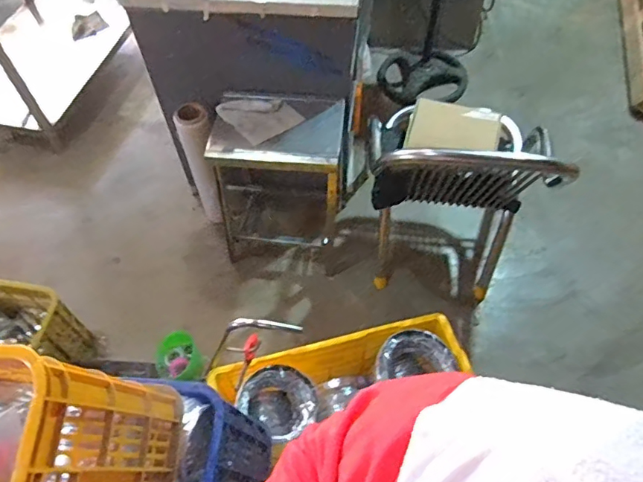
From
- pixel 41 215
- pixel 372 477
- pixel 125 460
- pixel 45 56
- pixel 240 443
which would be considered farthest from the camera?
pixel 45 56

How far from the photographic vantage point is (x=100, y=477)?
23.89 inches

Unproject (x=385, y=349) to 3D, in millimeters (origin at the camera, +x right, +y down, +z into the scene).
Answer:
(165, 280, 1270)

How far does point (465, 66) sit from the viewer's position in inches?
89.30

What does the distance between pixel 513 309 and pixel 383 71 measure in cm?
117.9

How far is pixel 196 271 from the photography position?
69.54 inches

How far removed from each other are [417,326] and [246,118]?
2.477ft

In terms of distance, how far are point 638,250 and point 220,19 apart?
1.60 meters

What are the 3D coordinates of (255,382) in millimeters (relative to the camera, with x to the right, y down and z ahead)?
(-167, 359, 1239)

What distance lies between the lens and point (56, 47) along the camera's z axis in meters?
2.27

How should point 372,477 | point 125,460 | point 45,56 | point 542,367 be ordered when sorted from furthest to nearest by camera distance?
point 45,56, point 542,367, point 125,460, point 372,477

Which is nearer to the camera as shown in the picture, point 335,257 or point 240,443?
point 240,443

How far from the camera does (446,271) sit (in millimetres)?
1747

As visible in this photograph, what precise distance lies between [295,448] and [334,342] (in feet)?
2.81

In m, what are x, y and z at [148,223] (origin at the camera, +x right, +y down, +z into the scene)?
(-0.630, -0.063, 1.780)

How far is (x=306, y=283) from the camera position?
5.651 feet

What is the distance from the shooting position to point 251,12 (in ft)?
4.18

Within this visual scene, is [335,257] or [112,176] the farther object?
[112,176]

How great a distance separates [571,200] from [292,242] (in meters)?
1.08

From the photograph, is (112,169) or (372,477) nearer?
(372,477)

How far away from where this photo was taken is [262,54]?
136.6 centimetres

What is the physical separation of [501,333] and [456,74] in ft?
4.14

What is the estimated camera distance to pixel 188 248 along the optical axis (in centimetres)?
179.8
